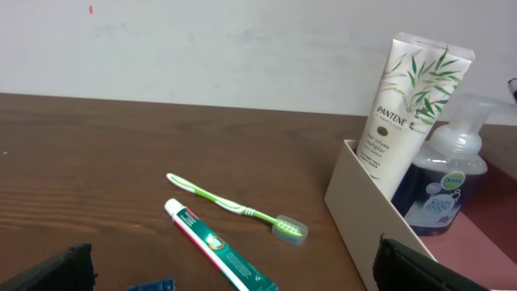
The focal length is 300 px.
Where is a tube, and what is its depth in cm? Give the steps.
Location: (427, 64)
Edges: (363, 166), (437, 42)
Apparent span = sqrt((437 - 363)**2 + (166 - 42)**2) = 144 px
Actual span ~ 12.8 cm
Distance from the camera = focal length * actual span / apparent span = 300 * 12.8 / 144 = 26.7 cm
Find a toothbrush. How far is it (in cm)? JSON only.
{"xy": [290, 232], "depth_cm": 31.6}
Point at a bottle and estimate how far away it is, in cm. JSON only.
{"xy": [447, 170], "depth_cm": 29.6}
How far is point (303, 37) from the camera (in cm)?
54.8
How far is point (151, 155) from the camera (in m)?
0.44
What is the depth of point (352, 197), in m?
0.31
